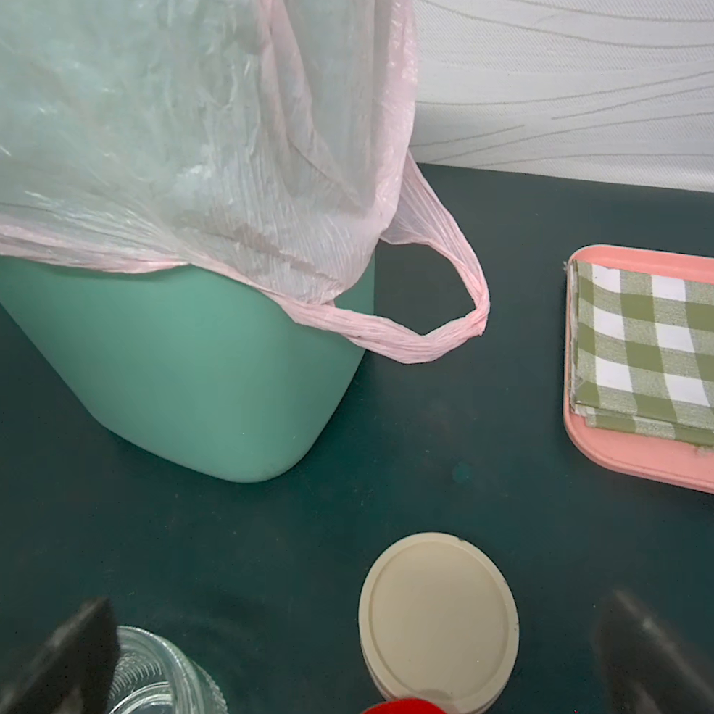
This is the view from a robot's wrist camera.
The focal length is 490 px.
Q1. In the picture, is moving to the pink tray located at <616, 449> from the centre a move towards or away from the left edge?
A1. away from

Q2. If the gripper moves right in the camera's view, relative to the loose beige lid is it heading toward it or away from it?
A2. toward it

Q3. Want the pink tray located at <616, 449> farther from the image centre? Push it from which side, right or left?
A3. left

Q4. Suppose a camera move to centre the mint-green bin located at <180, 375> is too large. Which side of centre will the mint-green bin located at <180, 375> end up on, right or left?
A4. right

